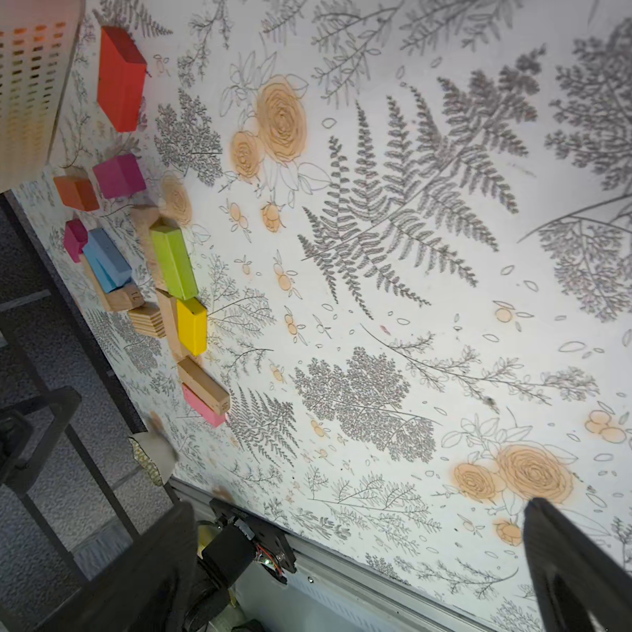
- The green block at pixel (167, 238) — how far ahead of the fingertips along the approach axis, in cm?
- about 24.3 cm
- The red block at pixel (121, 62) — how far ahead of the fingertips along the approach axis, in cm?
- about 23.0 cm
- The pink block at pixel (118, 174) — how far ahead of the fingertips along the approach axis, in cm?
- about 26.8 cm
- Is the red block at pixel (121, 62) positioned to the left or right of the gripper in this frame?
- left
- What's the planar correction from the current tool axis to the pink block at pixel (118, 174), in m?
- left: 0.214 m, up: 0.055 m
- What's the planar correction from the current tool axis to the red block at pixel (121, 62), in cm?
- left: 16.6 cm, up: 12.7 cm
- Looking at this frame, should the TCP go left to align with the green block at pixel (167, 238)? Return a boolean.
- true
